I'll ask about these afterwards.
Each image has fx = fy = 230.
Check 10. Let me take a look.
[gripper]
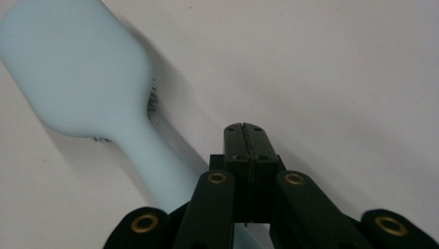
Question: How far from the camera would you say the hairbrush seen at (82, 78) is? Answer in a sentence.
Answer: The camera is 12.8 centimeters from the hairbrush seen at (82, 78).

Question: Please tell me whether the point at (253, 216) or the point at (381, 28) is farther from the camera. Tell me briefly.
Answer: Farther: the point at (381, 28)

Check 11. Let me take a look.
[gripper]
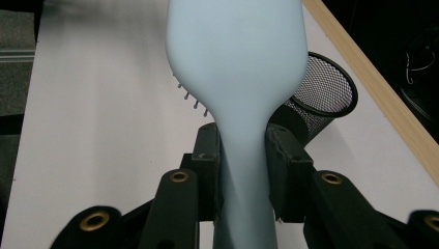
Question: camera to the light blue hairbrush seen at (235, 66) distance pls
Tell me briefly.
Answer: Somewhere near 8.3 centimeters.

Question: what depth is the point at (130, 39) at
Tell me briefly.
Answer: Estimated at 35.3 centimeters.

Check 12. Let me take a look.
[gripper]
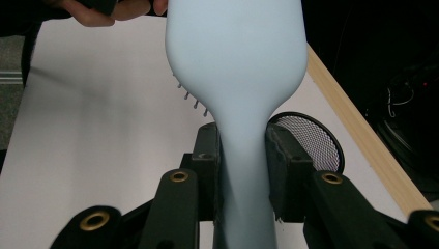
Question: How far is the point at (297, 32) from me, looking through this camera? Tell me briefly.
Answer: About 8.8 centimeters from the camera.

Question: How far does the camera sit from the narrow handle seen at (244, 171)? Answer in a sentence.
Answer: The depth is 8.8 centimeters.

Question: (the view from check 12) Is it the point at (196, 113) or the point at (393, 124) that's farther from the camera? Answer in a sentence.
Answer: The point at (393, 124) is further away.

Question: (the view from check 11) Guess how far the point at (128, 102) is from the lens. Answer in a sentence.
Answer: Its depth is about 29.3 centimeters.

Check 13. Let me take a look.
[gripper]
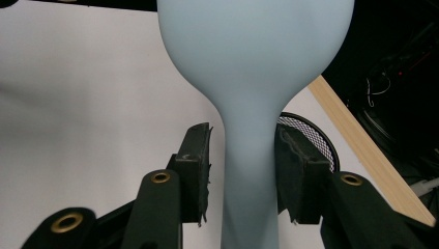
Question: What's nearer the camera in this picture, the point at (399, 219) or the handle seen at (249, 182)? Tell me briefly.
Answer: The point at (399, 219).

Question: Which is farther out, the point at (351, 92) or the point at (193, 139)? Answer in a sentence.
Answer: That's the point at (351, 92).

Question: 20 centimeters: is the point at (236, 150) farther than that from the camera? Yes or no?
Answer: no

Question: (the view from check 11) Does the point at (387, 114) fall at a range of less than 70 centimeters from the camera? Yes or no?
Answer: yes

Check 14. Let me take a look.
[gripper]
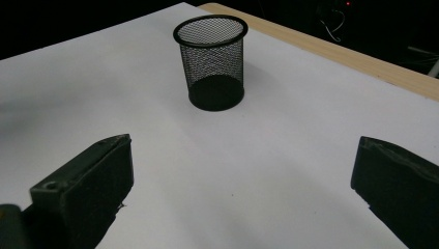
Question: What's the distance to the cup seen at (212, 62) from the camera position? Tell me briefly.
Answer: About 26.3 centimeters from the camera.

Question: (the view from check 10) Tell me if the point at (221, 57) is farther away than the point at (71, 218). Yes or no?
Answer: yes

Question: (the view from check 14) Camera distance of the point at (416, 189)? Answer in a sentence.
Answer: It's 6.1 centimeters away.

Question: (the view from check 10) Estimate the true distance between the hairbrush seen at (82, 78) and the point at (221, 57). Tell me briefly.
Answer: Looks like 9.2 centimeters.

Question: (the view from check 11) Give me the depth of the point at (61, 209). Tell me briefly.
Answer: Maybe 21.7 centimeters.

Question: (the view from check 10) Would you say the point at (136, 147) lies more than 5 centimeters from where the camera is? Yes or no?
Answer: yes

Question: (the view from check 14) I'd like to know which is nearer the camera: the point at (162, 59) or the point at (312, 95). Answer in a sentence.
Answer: The point at (312, 95) is closest.

